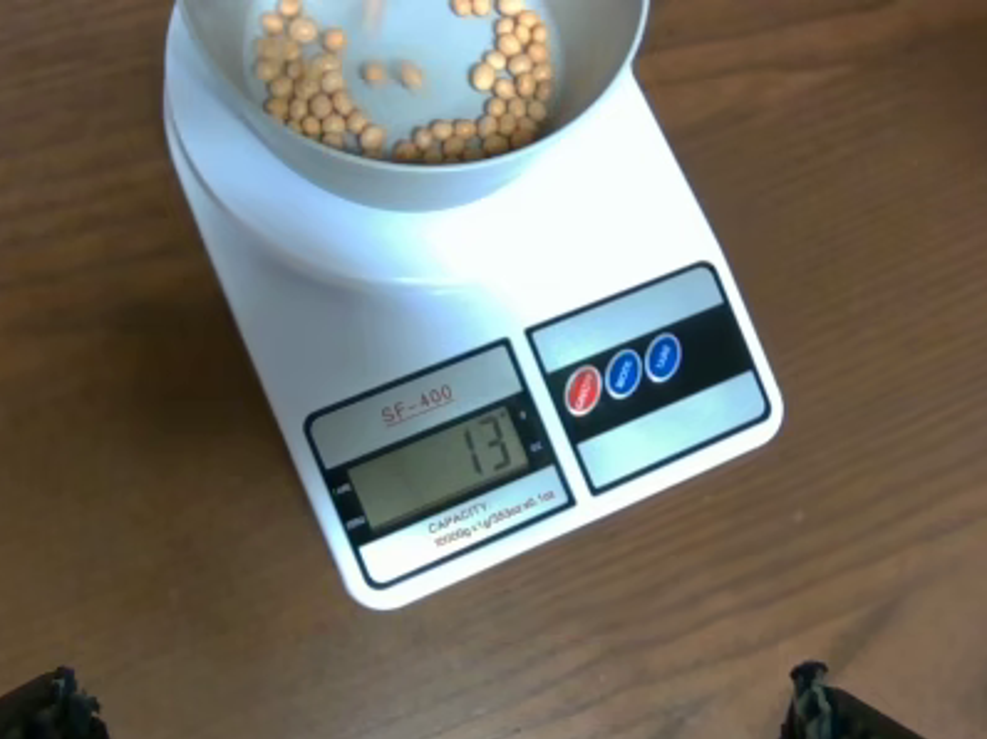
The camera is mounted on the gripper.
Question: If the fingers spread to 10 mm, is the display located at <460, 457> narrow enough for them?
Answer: nope

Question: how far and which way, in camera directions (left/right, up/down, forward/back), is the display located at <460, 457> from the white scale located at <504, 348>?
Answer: left 14 mm, down 33 mm and back 5 mm

